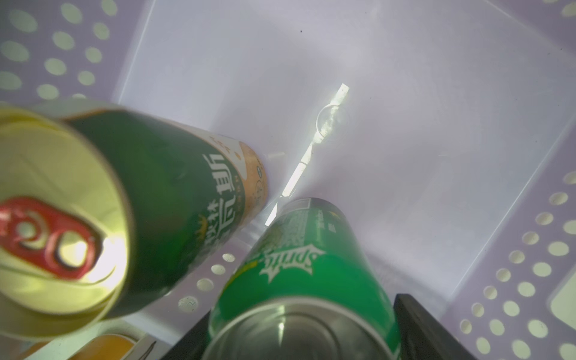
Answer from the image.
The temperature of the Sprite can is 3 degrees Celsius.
Question: So how far away from us is point (438,296) in this picture, in centimeters?
Answer: About 17.4 cm

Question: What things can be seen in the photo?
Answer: A Sprite can, a dark green can with a red pull tab, part of an orange object at the bottom edge, dark gripper parts and a pale purple basket with holes.

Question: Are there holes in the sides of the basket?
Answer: Yes, the sides of the basket have rows of holes.

Question: Find the depth of the dark green gold-topped can at (140,199). Use centimeters.
Answer: About 5.3 cm

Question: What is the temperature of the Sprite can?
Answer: The Sprite can is at 3 degrees Celsius.

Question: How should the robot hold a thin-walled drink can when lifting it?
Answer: Grip its sides gently, without crushing it.

